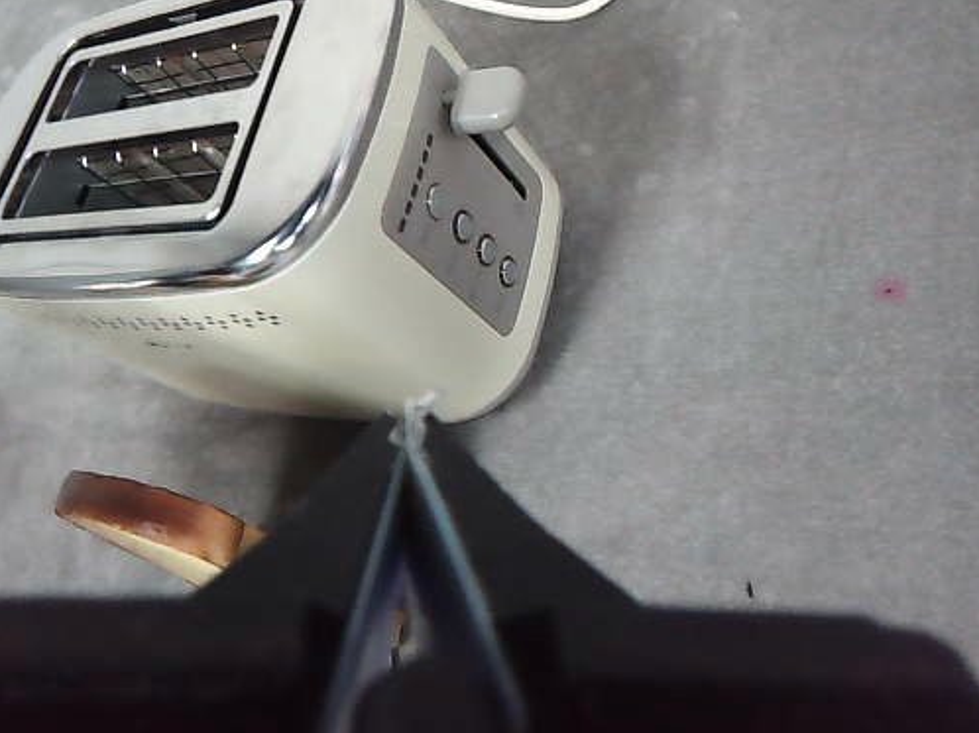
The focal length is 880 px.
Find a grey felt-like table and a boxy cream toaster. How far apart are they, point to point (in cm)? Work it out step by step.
Grey felt-like table: at (797, 303), depth ≈ 38.4 cm
Boxy cream toaster: at (305, 254), depth ≈ 30.2 cm
Gap across the image ≈ 20.3 cm
Depth gap = 38.4 - 30.2 = 8.2 cm
Distance = √(gap across the image² + depth gap²) = √(20.3² + 8.2²) = 21.9 cm
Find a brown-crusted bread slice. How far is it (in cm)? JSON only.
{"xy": [158, 519], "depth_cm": 34.3}
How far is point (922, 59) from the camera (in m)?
0.40
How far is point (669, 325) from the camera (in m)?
0.41
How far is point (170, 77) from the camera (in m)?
0.42
